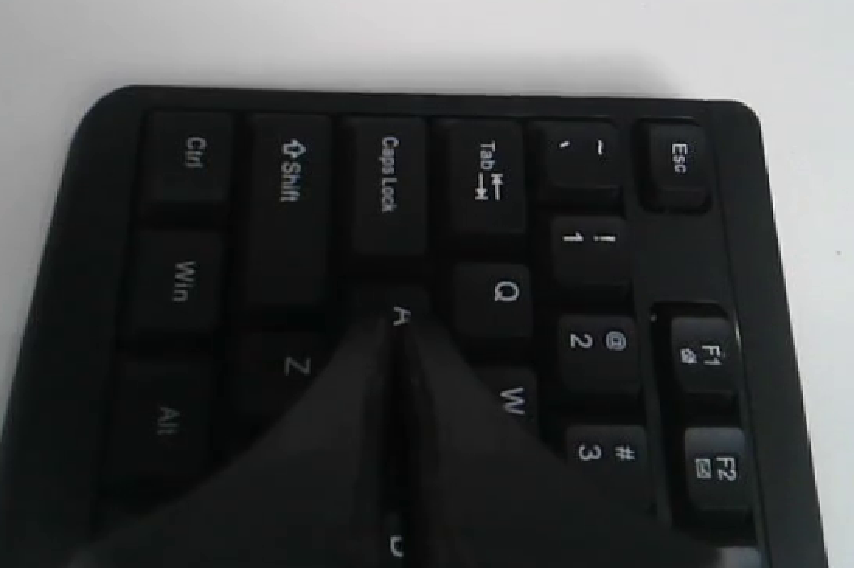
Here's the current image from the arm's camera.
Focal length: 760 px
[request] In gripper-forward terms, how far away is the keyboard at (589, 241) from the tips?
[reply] 3.1 cm
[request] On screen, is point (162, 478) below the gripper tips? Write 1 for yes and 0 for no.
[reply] 1
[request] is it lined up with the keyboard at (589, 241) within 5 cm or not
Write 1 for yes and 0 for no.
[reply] 1
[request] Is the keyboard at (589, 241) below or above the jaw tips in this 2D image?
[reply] above
